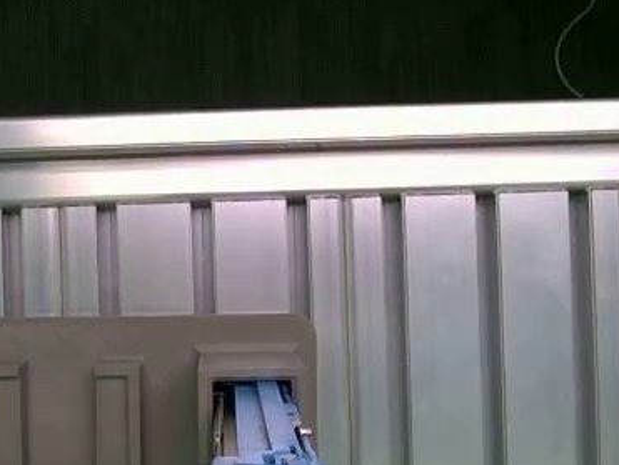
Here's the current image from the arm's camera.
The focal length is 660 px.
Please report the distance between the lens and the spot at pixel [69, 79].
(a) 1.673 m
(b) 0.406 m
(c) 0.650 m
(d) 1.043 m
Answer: (d)
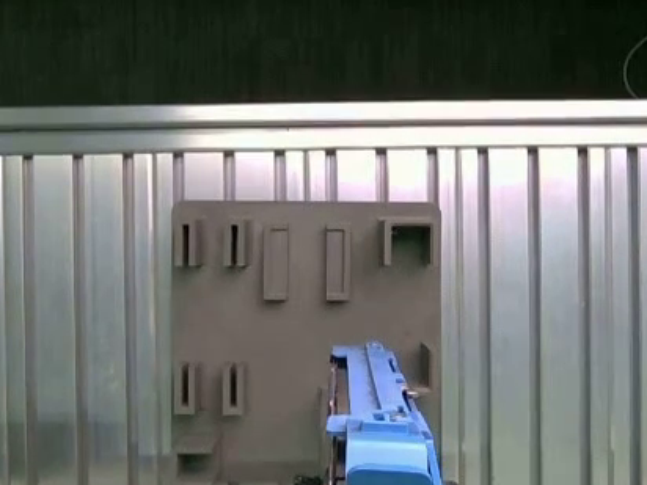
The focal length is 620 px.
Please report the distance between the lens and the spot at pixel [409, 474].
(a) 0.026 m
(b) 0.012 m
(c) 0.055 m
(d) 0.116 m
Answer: (d)
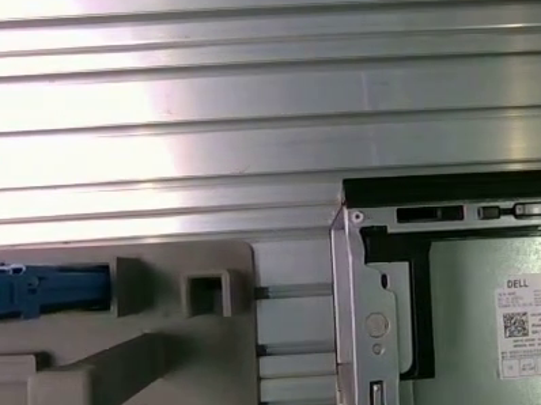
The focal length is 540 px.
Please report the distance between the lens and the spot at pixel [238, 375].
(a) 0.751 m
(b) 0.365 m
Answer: (b)
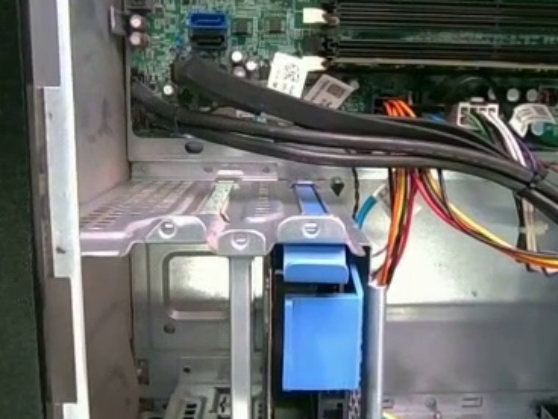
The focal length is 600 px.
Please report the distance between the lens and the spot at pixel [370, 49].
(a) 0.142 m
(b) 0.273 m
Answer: (b)
